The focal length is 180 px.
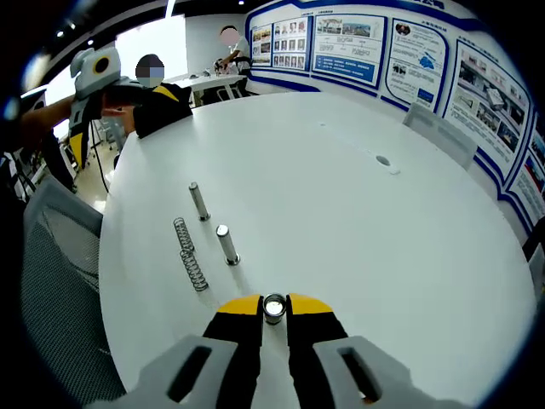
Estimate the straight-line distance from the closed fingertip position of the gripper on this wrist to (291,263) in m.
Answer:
0.069

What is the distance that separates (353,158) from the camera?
0.355 metres

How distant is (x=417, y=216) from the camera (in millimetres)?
246

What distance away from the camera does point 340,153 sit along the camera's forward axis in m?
0.364

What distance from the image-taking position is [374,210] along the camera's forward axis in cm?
25.2

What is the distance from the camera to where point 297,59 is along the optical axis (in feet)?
7.326

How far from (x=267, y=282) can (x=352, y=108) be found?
0.842 m

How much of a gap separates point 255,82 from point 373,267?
4698mm

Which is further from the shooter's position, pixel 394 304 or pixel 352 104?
pixel 352 104

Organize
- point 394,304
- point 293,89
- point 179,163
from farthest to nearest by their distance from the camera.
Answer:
1. point 293,89
2. point 179,163
3. point 394,304

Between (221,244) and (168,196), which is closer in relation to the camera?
(221,244)

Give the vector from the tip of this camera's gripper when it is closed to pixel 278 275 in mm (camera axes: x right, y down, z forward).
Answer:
(-2, 7, 57)

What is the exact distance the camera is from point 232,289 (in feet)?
0.556

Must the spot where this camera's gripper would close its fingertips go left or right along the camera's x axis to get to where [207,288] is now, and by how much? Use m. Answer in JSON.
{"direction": "left", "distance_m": 0.076}

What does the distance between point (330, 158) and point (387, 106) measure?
2.012 meters

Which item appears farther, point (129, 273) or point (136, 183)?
point (136, 183)

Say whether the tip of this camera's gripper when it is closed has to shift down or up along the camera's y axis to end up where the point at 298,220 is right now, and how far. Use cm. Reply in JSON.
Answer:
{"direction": "up", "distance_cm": 4.9}

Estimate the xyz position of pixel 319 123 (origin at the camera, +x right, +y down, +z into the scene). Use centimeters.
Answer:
(13.3, -26.2, 48.8)

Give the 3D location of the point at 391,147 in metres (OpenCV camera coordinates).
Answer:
(0.339, -0.184, 0.426)

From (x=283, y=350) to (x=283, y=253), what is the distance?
10.8cm

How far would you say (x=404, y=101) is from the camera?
131.5 cm

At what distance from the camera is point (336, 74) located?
1.859 m

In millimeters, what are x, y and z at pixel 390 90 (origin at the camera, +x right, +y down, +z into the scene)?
(1294, -1355, 1380)

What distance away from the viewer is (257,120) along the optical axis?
19.11 inches

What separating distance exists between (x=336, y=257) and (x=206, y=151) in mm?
332

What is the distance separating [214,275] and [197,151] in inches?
11.50

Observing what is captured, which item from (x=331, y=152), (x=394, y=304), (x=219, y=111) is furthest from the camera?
(x=219, y=111)
